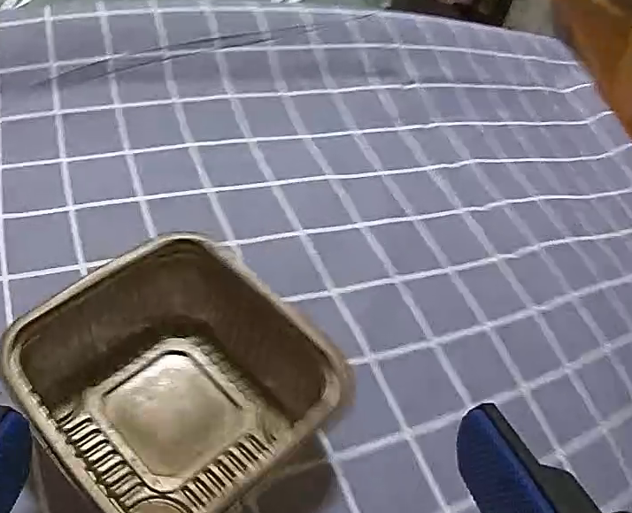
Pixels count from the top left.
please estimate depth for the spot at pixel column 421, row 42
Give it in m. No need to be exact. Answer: Maybe 0.30 metres.
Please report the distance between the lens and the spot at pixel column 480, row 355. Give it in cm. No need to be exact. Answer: About 19 centimetres from the camera.
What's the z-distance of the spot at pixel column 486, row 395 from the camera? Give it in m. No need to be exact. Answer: Maybe 0.18 metres.
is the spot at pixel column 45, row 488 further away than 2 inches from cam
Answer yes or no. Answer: yes
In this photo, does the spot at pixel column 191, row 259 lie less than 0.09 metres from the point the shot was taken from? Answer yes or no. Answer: no
